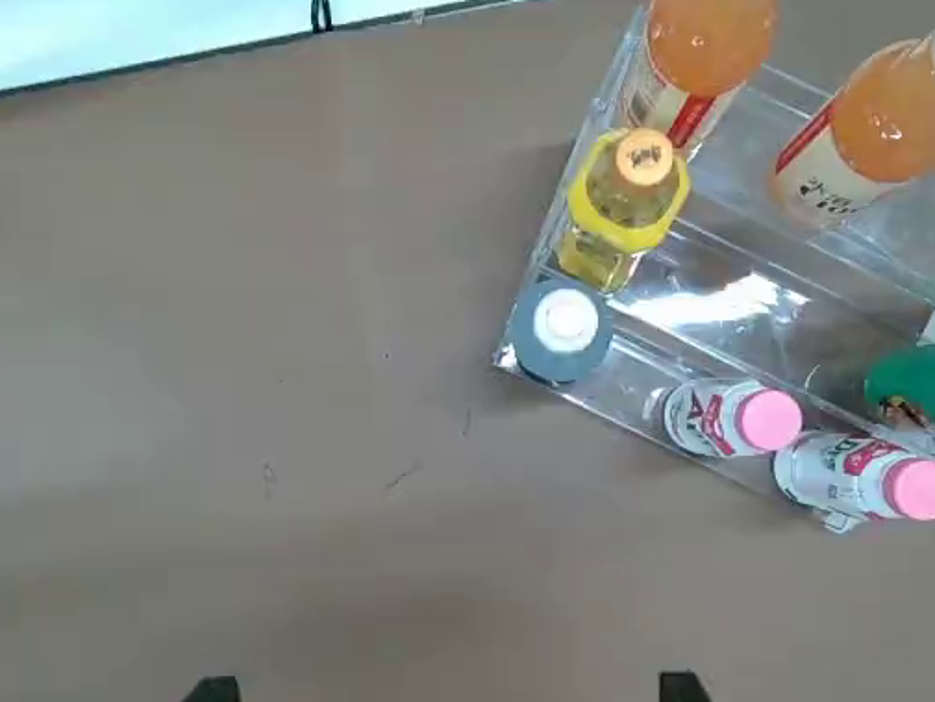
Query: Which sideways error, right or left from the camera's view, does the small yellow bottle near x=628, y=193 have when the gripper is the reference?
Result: Right.
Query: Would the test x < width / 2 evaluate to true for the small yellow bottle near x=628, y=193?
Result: No.
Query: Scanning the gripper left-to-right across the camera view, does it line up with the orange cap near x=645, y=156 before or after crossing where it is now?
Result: After.
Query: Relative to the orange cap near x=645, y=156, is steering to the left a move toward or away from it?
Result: Away from.
